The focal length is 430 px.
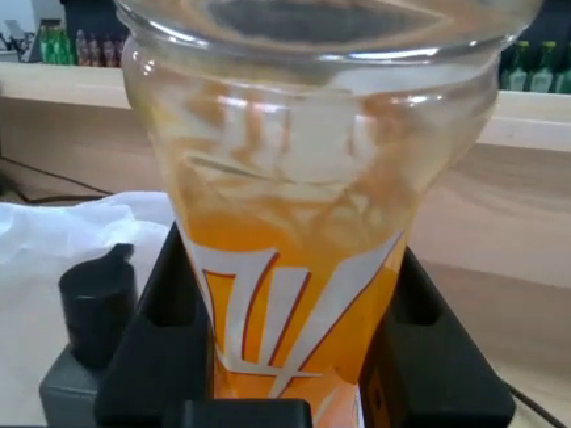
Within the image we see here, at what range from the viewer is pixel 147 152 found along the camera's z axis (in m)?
0.497

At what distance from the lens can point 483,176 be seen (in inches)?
16.39

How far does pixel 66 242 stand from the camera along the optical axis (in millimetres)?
227

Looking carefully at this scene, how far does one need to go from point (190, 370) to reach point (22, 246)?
0.611 feet

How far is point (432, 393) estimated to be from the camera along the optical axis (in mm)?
68

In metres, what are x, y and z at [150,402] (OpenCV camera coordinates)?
(-0.020, 0.028, 0.063)

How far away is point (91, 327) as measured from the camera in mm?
167

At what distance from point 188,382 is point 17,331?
21.9 centimetres

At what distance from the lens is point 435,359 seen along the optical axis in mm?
74

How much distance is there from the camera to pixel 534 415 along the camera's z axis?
0.294 m

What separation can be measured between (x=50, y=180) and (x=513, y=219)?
544mm

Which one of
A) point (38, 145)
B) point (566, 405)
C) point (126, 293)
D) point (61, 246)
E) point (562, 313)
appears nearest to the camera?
point (126, 293)

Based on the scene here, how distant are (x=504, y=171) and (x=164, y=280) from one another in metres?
0.394

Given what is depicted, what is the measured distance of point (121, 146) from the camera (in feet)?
1.646

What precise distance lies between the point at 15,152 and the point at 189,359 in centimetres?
60.0

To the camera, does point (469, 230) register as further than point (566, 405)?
Yes

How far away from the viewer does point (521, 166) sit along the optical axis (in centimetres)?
40.4

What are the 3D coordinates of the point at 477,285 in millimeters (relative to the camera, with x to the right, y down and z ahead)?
(180, 68, 425)

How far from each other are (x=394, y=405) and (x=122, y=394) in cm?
4.3

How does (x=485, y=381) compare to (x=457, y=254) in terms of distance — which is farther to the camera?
(x=457, y=254)

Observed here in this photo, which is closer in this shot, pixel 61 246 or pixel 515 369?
pixel 61 246

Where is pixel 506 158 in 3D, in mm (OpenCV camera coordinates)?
(197, -50, 405)

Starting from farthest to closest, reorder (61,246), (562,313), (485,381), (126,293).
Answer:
(562,313) > (61,246) > (126,293) > (485,381)
